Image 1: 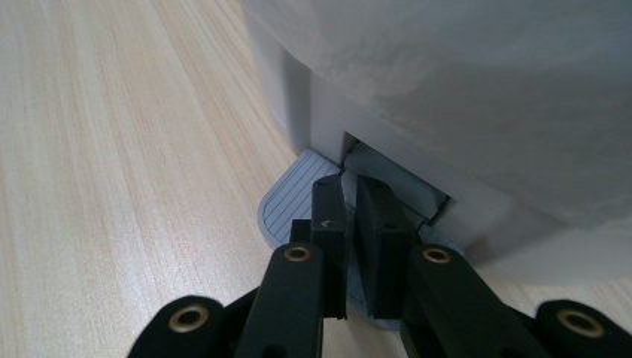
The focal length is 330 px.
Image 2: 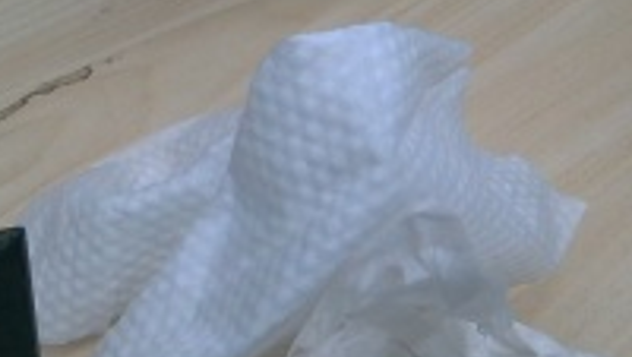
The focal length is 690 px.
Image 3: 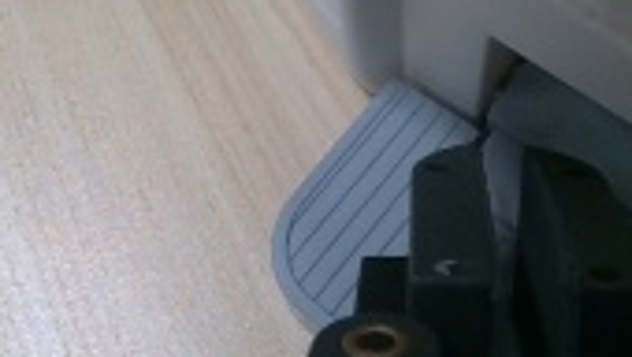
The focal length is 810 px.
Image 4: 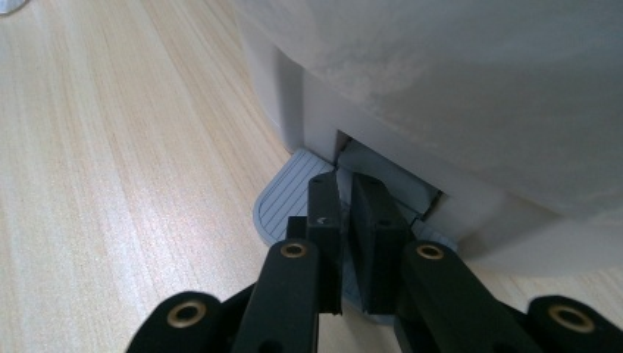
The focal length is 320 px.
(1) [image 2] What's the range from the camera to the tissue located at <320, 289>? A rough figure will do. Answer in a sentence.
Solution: The camera sees the tissue located at <320, 289> at a depth of 12cm.
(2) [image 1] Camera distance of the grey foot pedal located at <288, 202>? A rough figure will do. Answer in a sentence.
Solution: Relative to the camera, the grey foot pedal located at <288, 202> sits at a depth of 10cm.
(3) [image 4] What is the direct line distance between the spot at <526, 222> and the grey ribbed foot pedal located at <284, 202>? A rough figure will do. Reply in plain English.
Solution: Straight-line distance, the spot at <526, 222> to the grey ribbed foot pedal located at <284, 202>: 6cm.
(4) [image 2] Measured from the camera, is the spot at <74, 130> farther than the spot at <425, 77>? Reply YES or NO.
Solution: YES
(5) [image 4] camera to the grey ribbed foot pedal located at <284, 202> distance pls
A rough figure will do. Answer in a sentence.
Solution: From the lens, the grey ribbed foot pedal located at <284, 202> is about 10cm away.
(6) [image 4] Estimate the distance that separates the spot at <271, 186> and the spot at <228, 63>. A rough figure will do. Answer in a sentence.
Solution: A string stretched from the spot at <271, 186> to the spot at <228, 63> would measure 9cm.
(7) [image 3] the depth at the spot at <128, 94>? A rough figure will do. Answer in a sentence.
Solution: Seen from the camera, the spot at <128, 94> lies at a depth of 14cm.
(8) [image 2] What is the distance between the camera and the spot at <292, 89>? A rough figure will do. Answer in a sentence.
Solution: The spot at <292, 89> lies at roughly 12cm from the camera.
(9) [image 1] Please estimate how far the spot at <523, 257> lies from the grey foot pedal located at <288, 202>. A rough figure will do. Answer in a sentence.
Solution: The estimated distance from the grey foot pedal located at <288, 202> to the spot at <523, 257> is 6cm.
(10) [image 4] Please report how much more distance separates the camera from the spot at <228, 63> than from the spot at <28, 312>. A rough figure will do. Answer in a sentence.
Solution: How much farther the spot at <228, 63> is than the spot at <28, 312> from the camera: 5cm.
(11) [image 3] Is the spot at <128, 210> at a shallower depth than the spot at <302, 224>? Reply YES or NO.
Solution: NO
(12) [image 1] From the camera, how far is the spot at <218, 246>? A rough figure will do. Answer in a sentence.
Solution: The camera is separated from the spot at <218, 246> by 12cm.
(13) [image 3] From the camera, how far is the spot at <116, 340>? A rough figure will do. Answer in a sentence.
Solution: The spot at <116, 340> has a depth from the camera of 12cm.
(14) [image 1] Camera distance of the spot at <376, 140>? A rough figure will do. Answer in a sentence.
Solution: From the lens, the spot at <376, 140> is about 8cm away.
